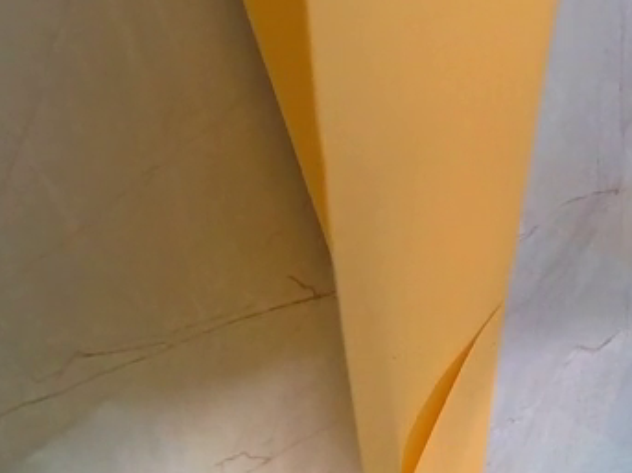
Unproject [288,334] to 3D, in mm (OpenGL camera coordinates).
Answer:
(-4, -15, -111)

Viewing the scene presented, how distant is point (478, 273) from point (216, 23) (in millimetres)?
82

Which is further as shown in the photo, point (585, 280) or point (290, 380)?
point (585, 280)

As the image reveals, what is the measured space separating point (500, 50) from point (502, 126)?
15mm

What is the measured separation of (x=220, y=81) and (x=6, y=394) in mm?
43

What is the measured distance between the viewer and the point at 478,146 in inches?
5.20

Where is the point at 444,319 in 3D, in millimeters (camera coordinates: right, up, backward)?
(26, -17, -145)

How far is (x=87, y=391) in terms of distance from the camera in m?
0.091

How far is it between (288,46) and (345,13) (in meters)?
0.014

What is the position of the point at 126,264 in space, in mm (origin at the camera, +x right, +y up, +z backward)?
(-22, -3, -88)

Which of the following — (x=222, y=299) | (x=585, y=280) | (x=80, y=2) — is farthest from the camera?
(x=585, y=280)

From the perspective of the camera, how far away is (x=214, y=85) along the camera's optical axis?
0.088 meters

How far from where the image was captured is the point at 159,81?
83 millimetres

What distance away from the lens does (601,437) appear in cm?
23.1

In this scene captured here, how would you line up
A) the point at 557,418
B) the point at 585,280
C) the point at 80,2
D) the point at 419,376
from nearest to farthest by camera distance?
the point at 80,2, the point at 419,376, the point at 585,280, the point at 557,418

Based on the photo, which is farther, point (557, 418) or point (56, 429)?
point (557, 418)

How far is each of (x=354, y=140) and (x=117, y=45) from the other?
0.044 meters

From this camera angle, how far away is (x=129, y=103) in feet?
0.267

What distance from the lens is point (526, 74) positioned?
13.0cm

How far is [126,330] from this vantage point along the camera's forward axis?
92 millimetres

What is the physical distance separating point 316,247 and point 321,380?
0.025m

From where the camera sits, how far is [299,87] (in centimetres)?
9.6

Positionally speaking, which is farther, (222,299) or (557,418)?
(557,418)
